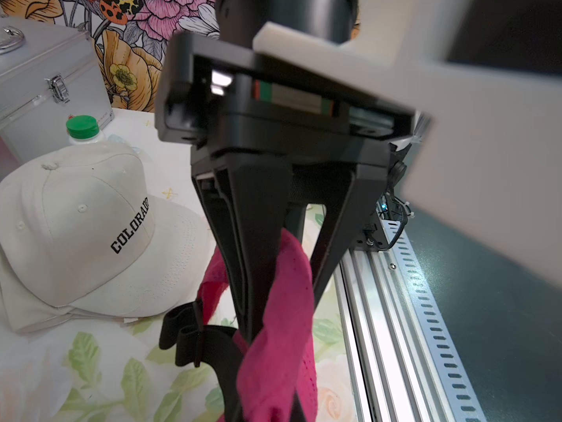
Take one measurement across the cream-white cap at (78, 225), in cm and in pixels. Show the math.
Physical size ≈ 19.5 cm
Edge pixels: (68, 146), (90, 316)
Size in pixels = √((90 - 68)² + (316 - 146)²) = 171 px
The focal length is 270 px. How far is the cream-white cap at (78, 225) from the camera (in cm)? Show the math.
Depth = focal length × physical size / size in pixels = 270 × 19.5 / 171 = 30.8 cm
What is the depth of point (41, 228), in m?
0.269
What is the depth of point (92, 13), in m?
0.562
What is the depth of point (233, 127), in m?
0.081
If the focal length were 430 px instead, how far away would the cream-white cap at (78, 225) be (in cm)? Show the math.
Depth = focal length × physical size / size in pixels = 430 × 19.5 / 171 = 49.0 cm
